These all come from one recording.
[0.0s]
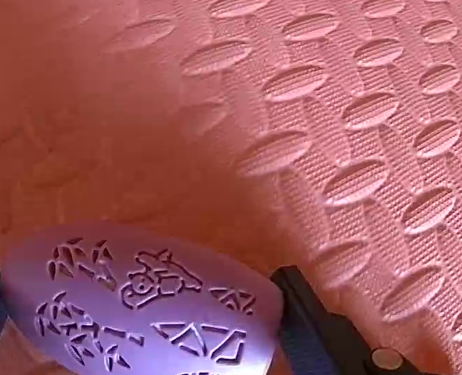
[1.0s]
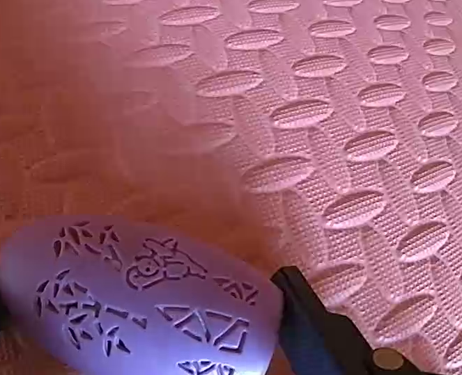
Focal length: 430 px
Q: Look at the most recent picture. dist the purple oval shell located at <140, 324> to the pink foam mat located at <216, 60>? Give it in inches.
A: 4.6
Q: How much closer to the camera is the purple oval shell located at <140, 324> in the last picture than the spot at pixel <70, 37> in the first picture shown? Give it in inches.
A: 2.4
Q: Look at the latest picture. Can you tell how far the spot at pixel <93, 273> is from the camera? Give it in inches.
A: 3.7
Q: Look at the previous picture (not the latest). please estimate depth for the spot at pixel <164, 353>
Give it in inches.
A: 3.6
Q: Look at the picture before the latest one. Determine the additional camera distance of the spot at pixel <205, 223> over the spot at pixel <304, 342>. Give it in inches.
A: 1.5
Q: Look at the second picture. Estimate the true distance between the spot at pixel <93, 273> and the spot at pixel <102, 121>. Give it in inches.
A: 2.8
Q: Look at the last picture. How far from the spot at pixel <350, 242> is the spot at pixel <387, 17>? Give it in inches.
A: 5.6
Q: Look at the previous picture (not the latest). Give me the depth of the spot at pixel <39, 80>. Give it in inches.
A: 5.6
